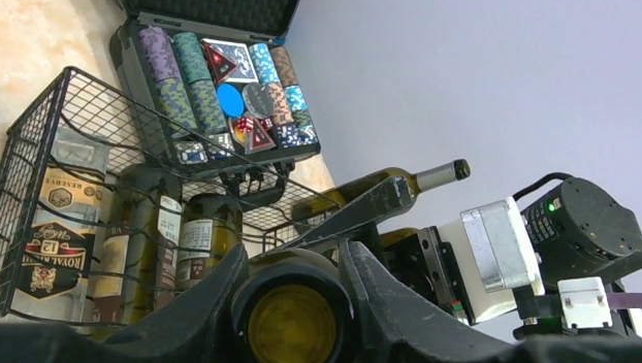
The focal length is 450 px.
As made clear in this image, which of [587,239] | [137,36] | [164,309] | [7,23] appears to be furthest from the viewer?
[137,36]

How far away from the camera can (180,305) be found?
0.292ft

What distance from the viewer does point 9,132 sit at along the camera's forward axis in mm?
428

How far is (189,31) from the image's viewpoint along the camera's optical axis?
0.621 m

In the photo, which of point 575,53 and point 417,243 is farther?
point 575,53

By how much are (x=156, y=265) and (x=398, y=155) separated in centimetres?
57.7

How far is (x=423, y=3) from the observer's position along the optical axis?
0.793 metres

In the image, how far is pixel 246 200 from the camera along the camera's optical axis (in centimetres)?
64.9

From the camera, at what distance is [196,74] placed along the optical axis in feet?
1.918

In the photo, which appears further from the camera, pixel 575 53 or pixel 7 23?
pixel 575 53

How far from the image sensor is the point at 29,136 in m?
0.409

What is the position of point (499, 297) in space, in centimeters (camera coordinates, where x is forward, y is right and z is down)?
(23.2, 9.2, 6.0)

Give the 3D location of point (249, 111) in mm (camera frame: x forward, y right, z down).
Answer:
(664, -108, -104)

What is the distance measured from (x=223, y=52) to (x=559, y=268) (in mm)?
527

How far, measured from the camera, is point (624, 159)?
27.84 inches

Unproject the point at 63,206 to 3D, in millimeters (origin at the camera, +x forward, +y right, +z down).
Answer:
(381, -228, 22)

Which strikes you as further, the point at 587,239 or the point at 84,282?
the point at 84,282

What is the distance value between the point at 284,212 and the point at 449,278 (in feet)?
1.627

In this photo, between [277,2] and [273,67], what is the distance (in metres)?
0.119

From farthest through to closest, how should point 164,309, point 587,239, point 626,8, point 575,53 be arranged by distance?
point 575,53 → point 626,8 → point 587,239 → point 164,309

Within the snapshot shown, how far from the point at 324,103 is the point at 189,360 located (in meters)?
0.905

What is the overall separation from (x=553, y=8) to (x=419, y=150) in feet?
1.031

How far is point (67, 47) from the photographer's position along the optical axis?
0.516 m
